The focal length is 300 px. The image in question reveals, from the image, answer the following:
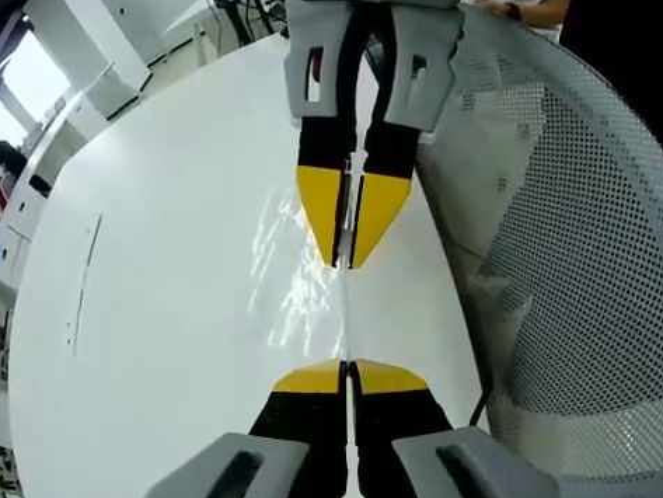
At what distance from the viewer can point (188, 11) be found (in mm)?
1620

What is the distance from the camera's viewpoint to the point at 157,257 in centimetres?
36.1

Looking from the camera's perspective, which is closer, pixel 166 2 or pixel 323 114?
pixel 323 114

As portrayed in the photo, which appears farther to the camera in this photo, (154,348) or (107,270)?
(107,270)

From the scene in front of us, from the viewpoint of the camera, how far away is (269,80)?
1.566ft

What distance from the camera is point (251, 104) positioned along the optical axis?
1.489ft

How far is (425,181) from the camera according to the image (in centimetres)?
30.0

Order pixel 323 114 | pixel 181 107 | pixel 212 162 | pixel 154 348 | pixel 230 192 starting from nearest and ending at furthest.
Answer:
pixel 323 114 → pixel 154 348 → pixel 230 192 → pixel 212 162 → pixel 181 107

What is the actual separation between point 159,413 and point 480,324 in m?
0.349

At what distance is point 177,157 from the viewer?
17.98 inches

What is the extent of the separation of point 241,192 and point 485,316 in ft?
1.012

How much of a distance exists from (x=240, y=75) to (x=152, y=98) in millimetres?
384

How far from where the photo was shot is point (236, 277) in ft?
1.009

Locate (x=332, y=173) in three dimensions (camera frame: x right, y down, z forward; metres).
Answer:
(0.001, -0.033, 0.127)

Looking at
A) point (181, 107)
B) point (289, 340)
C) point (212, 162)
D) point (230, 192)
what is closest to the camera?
point (289, 340)

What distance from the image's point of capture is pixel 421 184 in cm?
30.4

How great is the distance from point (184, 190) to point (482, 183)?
0.398 metres

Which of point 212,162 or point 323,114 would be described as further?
point 212,162

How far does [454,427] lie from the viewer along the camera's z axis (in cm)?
18.6

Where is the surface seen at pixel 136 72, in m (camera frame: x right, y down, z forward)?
(-2.678, -2.283, 2.818)

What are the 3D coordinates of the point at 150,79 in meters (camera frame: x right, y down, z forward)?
(-2.672, -2.369, 3.186)

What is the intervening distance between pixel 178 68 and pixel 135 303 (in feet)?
12.852

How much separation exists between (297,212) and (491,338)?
0.230 meters
